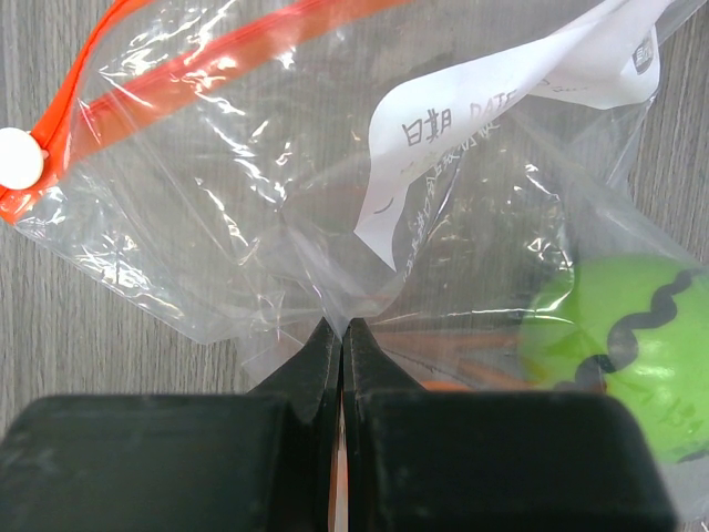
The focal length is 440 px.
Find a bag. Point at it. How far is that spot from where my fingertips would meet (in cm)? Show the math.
Where the fingertips would meet: pixel (342, 323), depth ≈ 14.9 cm
Bag: pixel (271, 165), depth ≈ 19.3 cm
Ahead = object depth − fingertip depth = 19.3 − 14.9 = 4.4 cm
Right of the fingertips ≈ -3.2 cm
Down from the fingertips ≈ -6.5 cm
Distance = √(ahead² + right² + down²) = √(4.4² + (-3.2)² + (-6.5)²) = 8.5 cm
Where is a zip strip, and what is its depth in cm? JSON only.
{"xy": [193, 74], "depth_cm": 18.4}
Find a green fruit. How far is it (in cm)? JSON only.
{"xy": [618, 326], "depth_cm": 14.5}
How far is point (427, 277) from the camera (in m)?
0.206
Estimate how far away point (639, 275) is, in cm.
15.4
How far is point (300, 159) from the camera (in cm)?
19.4
